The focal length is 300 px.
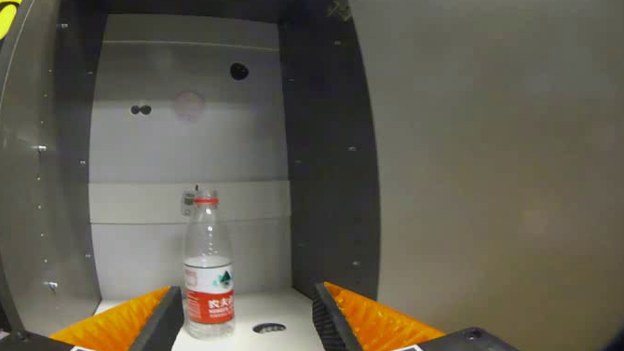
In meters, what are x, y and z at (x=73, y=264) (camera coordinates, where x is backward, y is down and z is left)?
(-0.283, 0.148, 0.301)

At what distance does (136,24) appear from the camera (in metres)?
0.428

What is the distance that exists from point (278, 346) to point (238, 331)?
0.072m

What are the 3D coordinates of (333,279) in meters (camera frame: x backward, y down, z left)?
(-0.425, 0.178, -0.039)

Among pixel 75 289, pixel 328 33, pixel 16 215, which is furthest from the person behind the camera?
pixel 328 33

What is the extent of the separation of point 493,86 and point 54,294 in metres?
0.463

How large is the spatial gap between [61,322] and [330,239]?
0.378 m

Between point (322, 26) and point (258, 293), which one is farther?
point (258, 293)

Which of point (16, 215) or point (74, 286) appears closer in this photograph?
point (16, 215)

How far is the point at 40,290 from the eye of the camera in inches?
6.86

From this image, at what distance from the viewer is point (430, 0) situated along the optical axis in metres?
0.218

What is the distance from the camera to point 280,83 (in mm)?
563

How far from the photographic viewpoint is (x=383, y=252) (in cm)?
32.3

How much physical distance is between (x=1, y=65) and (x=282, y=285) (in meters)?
0.592

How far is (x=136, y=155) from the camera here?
437 millimetres

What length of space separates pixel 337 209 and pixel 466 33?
0.295 m

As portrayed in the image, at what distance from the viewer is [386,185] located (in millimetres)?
316

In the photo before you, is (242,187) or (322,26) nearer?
(322,26)

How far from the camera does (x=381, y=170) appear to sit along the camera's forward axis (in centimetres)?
32.2

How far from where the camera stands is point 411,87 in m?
0.269

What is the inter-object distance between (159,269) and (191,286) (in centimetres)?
16.6

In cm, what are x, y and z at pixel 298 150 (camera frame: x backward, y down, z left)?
(-52.0, -5.0, 2.3)

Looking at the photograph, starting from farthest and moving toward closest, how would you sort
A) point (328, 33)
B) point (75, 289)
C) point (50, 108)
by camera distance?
point (328, 33), point (75, 289), point (50, 108)
